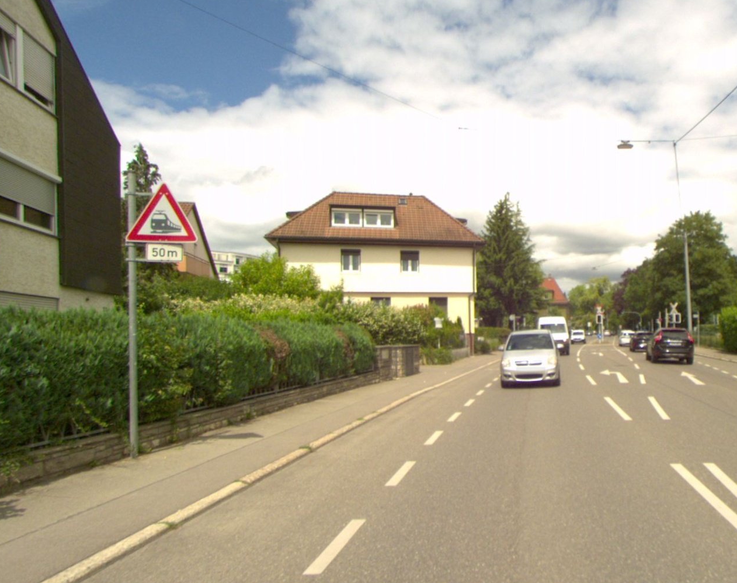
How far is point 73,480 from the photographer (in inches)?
268

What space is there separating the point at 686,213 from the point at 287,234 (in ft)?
195

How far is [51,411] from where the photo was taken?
6.70 metres

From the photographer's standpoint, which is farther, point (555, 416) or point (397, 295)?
point (397, 295)

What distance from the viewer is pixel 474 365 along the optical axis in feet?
83.7

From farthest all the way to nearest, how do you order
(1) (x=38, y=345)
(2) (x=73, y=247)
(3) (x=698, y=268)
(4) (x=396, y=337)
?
(3) (x=698, y=268) → (4) (x=396, y=337) → (2) (x=73, y=247) → (1) (x=38, y=345)

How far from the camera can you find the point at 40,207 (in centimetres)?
1431

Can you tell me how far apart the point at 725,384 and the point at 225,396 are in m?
13.1

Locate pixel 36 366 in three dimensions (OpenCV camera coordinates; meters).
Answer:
(-3.22, 0.81, 6.62)

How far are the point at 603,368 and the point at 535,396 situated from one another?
903 centimetres

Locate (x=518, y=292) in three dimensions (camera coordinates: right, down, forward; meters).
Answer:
(15.78, -0.06, 53.62)

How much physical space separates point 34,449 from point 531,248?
59.9 m

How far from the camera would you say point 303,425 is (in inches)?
399

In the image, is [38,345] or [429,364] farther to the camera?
[429,364]

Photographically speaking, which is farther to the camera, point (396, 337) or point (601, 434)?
point (396, 337)

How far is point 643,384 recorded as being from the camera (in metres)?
13.5

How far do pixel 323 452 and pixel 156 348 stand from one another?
261 cm

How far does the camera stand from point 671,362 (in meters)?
22.7

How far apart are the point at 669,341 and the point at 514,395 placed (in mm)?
11686

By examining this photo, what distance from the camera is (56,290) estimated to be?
14632mm

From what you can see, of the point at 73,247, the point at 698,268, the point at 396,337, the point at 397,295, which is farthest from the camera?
the point at 698,268

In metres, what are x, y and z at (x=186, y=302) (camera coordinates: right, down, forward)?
(-6.82, 0.56, 24.47)

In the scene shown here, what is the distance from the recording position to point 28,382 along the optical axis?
649 cm
